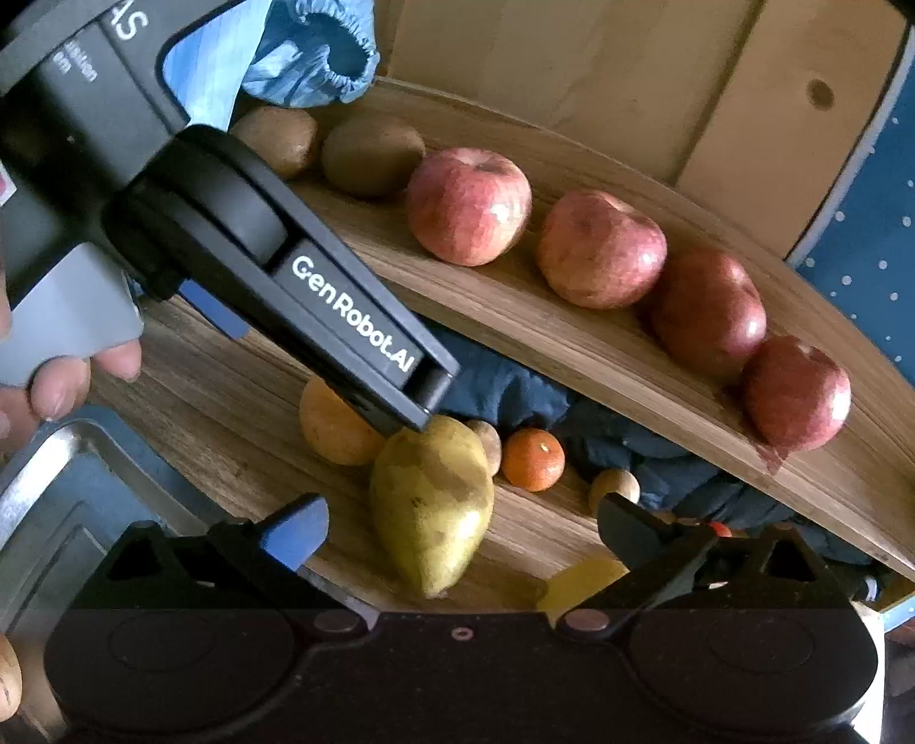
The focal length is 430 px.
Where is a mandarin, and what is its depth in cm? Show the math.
Location: (533, 459)
Endpoints: (528, 491), (538, 428)
Apparent size = sqrt((538 - 528)^2 + (491 - 428)^2) = 64 px
Real size: about 3.2 cm
Depth = focal length * real size / apparent size = 430 * 3.2 / 64 = 21.5 cm
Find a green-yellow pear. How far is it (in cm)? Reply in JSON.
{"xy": [435, 498], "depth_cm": 15.3}
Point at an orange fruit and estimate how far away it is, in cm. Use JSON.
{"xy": [335, 427], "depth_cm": 18.0}
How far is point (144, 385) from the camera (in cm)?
19.3
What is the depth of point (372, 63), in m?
0.190
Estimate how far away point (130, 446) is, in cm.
15.6
